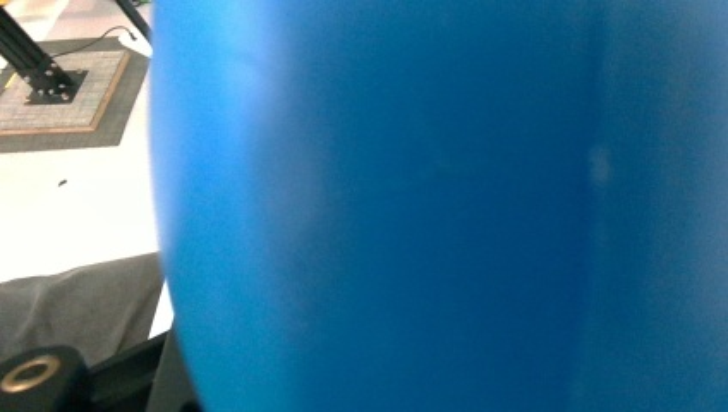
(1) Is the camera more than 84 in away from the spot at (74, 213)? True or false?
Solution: False
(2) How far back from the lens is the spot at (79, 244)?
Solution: Approx. 1023 mm
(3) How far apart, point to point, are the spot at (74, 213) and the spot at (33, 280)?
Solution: Approx. 841 mm
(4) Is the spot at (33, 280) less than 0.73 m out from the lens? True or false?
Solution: True
